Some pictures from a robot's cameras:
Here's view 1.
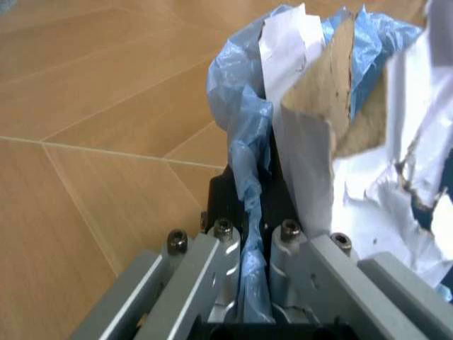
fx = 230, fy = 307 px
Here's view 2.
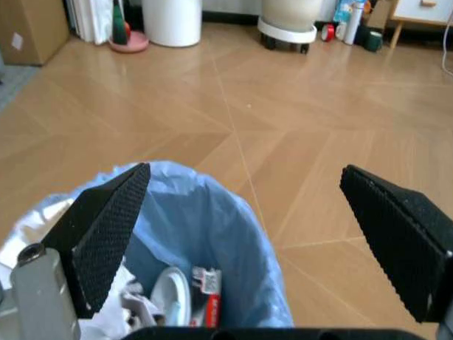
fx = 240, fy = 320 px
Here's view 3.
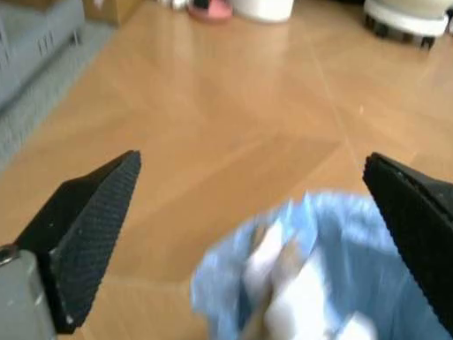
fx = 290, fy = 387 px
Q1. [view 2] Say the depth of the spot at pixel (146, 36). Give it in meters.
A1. 1.403 m

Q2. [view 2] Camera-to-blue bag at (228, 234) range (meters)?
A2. 0.306 m

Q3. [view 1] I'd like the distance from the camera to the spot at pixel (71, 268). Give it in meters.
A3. 0.303 m

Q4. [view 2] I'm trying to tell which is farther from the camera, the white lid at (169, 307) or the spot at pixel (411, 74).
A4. the spot at pixel (411, 74)

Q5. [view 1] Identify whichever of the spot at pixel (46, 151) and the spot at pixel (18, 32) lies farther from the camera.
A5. the spot at pixel (18, 32)

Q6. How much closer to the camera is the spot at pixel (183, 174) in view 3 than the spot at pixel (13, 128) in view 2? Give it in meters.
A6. 0.103 m

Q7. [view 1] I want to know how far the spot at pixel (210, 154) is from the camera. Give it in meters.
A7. 0.440 m

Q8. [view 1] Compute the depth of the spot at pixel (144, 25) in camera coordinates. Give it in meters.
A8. 0.612 m

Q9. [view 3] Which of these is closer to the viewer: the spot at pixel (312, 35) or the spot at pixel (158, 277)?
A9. the spot at pixel (158, 277)

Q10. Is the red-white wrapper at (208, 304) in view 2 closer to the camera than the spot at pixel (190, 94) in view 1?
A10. yes

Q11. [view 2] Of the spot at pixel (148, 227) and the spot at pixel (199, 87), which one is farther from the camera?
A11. the spot at pixel (199, 87)

